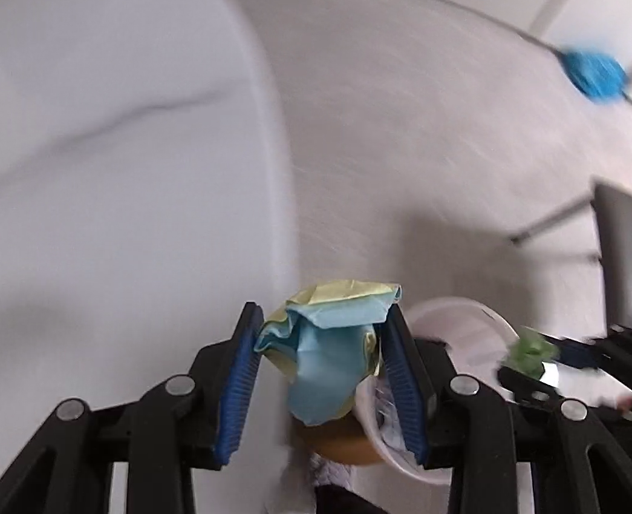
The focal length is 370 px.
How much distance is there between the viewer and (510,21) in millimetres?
1477

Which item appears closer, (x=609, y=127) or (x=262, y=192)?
(x=262, y=192)

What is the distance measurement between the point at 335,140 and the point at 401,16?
0.85 metres

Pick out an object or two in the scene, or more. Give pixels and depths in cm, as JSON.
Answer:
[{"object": "white table", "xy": [54, 167], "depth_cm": 22.0}]

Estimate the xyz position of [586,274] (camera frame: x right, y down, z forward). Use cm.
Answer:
(100.5, 8.5, 111.9)

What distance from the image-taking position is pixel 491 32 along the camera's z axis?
1509 millimetres

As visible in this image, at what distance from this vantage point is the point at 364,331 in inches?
4.49

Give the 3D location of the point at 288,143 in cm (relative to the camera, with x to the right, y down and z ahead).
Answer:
(-8.5, -34.9, 110.9)

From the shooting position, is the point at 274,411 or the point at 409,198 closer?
the point at 274,411

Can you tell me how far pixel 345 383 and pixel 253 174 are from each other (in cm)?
16.6

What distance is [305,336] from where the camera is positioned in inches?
4.30

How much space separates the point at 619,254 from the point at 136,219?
0.89m

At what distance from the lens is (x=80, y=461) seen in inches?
2.14

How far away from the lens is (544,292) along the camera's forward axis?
1067 millimetres

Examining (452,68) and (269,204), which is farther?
(452,68)

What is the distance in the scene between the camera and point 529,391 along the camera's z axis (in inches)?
7.17

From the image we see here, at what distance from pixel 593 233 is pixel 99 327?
159.2 cm

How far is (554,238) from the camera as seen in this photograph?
1.15 m
